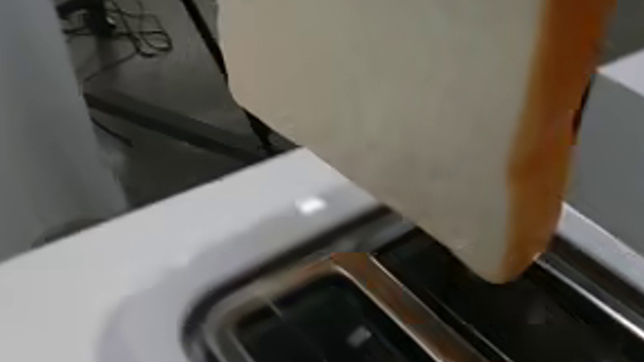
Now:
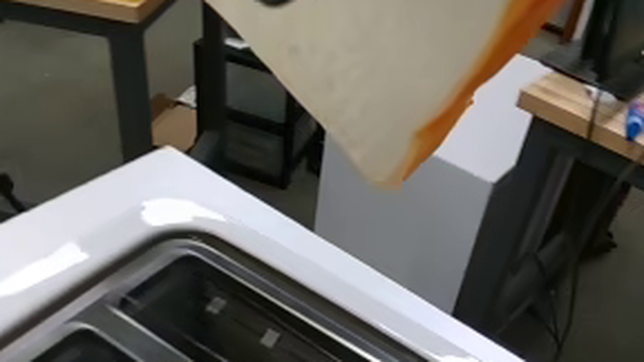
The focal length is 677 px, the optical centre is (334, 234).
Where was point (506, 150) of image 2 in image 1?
out of view
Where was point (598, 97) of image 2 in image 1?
out of view
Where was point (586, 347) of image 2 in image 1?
out of view
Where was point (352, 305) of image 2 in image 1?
out of view
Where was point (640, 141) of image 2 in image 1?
out of view
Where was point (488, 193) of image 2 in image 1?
out of view
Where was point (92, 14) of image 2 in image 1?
out of view
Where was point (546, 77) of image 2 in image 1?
out of view
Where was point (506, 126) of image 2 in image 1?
out of view
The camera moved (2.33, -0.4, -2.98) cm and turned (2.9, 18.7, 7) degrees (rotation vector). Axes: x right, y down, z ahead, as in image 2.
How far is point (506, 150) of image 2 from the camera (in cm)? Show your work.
Match in image 1: out of view, so can't triangulate
Depth ≈ 133.9 cm
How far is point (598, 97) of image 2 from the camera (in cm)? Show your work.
Match in image 1: out of view, so can't triangulate
Depth ≈ 104.4 cm
